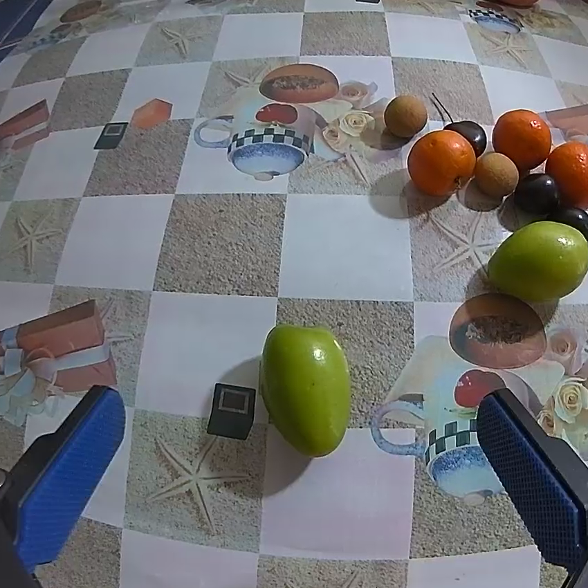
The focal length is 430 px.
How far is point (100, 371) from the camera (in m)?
0.198
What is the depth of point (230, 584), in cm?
15.1
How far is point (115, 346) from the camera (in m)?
0.204
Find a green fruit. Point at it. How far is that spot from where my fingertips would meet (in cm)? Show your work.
Where the fingertips would meet: pixel (296, 375), depth ~ 13.1 cm
Green fruit: pixel (304, 390), depth ~ 15.9 cm
Ahead = object depth - fingertip depth = 15.9 - 13.1 = 2.8 cm
Right of the fingertips ~ 0.3 cm
Down from the fingertips ~ 1.4 cm
Total distance = sqrt(ahead**2 + right**2 + down**2) = sqrt(2.8**2 + 0.3**2 + 1.4**2) = 3.1 cm
